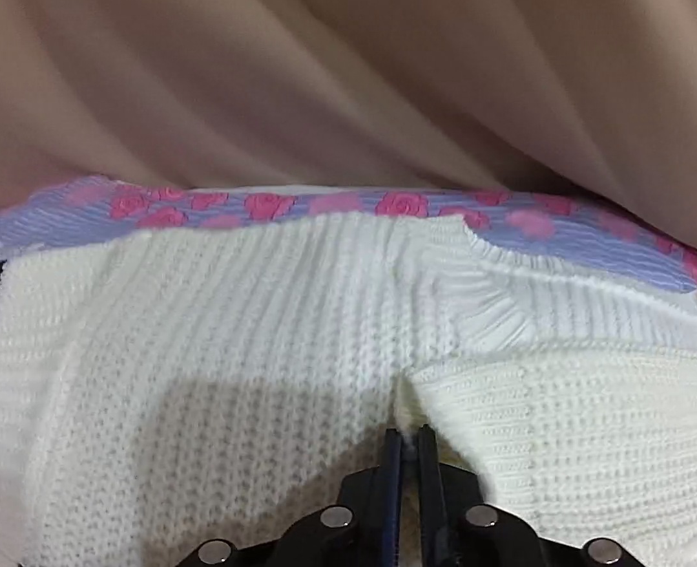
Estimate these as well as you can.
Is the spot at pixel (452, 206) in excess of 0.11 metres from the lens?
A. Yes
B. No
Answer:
A
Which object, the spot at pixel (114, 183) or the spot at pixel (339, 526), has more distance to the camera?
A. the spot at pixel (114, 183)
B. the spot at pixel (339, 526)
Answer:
A
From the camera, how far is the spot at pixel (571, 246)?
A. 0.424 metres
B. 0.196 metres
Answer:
B
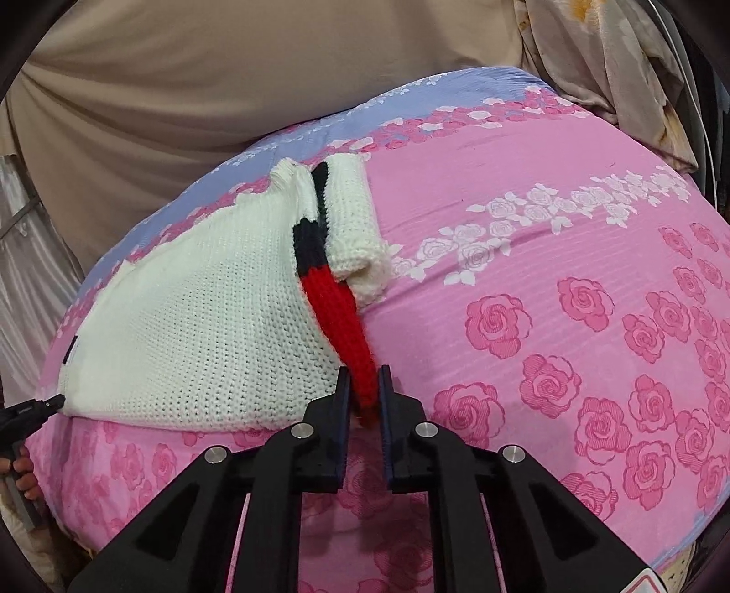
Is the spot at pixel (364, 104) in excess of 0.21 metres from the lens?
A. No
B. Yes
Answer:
B
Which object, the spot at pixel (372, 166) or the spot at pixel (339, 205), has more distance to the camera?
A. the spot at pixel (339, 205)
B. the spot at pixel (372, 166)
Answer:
B
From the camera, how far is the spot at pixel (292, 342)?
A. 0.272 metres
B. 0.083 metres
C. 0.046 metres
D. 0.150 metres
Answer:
D
